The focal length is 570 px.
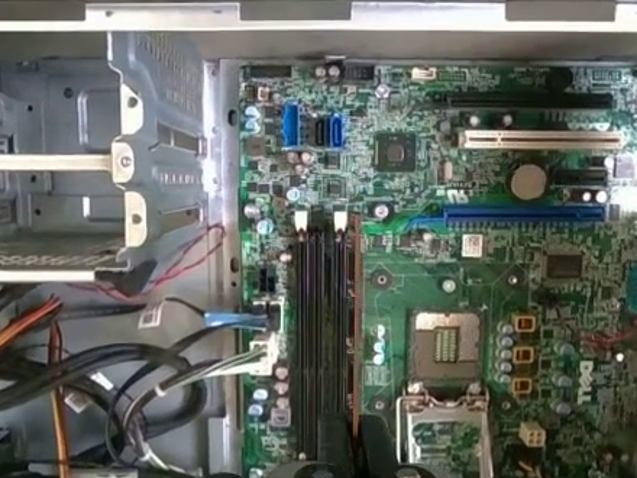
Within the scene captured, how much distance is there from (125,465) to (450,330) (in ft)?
0.634

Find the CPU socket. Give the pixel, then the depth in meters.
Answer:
[445, 345], 0.331 meters

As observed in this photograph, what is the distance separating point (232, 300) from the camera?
338mm

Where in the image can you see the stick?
(358, 339)

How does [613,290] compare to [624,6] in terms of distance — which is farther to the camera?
[613,290]

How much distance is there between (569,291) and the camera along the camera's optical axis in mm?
331

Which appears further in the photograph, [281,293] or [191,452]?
[191,452]

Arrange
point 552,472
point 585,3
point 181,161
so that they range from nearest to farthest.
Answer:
point 585,3
point 181,161
point 552,472

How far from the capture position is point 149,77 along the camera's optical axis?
0.709ft

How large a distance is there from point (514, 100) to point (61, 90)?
0.255m

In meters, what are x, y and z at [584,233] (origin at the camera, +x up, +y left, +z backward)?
(0.003, -0.152, -0.328)

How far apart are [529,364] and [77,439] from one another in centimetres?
27.7

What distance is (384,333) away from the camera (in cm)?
33.1

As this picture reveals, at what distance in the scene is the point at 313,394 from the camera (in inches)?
12.92

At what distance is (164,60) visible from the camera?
0.237m

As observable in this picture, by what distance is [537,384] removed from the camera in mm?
335

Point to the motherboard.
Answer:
(485, 267)

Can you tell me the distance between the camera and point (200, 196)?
1.032 feet

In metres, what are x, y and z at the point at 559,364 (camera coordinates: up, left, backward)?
(-0.074, -0.142, -0.335)

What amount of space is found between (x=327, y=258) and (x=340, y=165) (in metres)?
0.052
